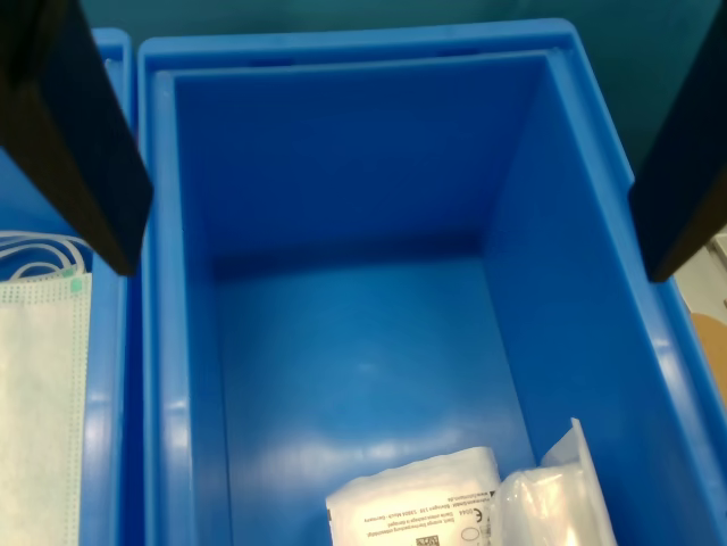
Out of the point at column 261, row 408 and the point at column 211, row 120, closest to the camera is the point at column 211, row 120.
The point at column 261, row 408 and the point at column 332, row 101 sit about 13.3 cm from each other.
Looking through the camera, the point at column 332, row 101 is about 25.5 cm away.
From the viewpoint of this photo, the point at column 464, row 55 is 25.1 cm away.
